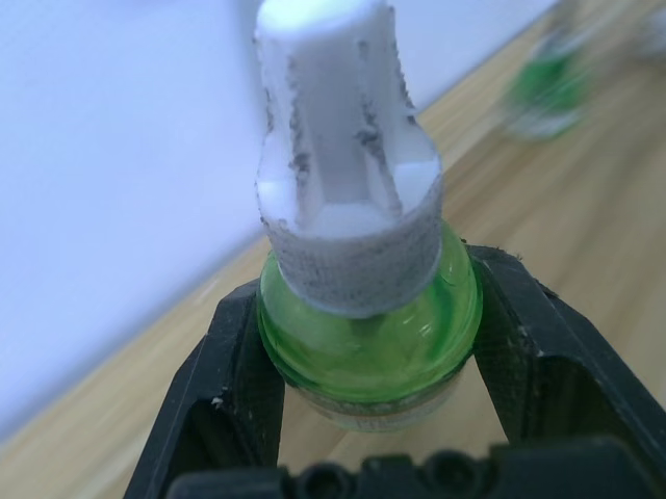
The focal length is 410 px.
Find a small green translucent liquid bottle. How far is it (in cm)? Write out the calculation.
Location: (376, 373)
Edge pixels: (268, 353), (480, 315)
Size in pixels = √((480 − 268)² + (353 − 315)²) = 215 px
Actual size ≈ 3.8 cm
Depth = focal length × actual size / size in pixels = 410 × 3.8 / 215 = 7.2 cm
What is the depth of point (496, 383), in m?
0.07
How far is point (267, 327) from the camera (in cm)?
7.4
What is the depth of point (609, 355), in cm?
6.3
